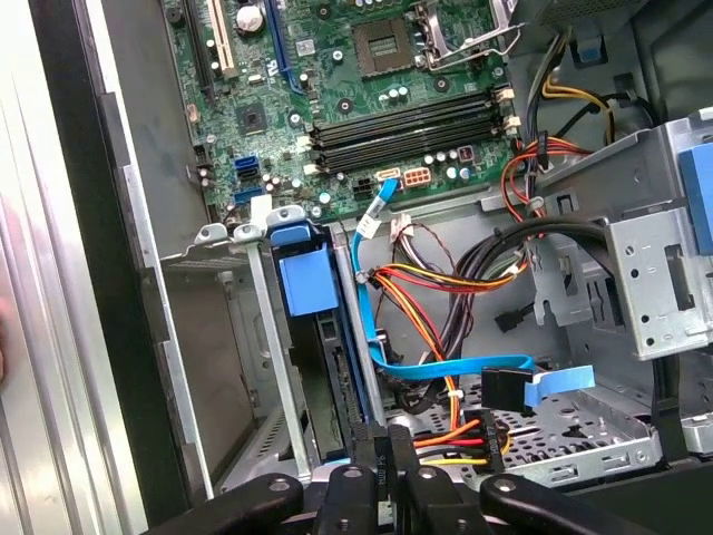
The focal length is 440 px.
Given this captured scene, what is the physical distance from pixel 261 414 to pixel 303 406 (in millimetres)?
164

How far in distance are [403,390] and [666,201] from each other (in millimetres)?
181

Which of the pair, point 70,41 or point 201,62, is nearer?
point 70,41

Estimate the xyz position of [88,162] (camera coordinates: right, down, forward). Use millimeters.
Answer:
(-111, -46, 181)

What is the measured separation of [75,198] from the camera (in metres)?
0.180

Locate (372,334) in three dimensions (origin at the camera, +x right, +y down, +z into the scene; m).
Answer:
(0.010, 0.037, 0.269)

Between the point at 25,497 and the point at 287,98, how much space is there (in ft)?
1.264

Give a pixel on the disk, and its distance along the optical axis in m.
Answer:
(332, 379), 0.200 m

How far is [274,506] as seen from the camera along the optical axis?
0.098 meters

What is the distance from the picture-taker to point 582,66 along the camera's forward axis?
34.2 centimetres

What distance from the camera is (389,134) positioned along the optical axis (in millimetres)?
331

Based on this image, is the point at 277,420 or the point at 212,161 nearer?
the point at 277,420

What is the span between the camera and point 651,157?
0.202 metres

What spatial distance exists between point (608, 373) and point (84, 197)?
1.031 feet

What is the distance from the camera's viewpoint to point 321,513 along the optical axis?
9.1 cm

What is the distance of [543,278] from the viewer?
29.1cm

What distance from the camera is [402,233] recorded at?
1.077ft

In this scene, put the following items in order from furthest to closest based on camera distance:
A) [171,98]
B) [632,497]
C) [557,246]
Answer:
1. [171,98]
2. [557,246]
3. [632,497]
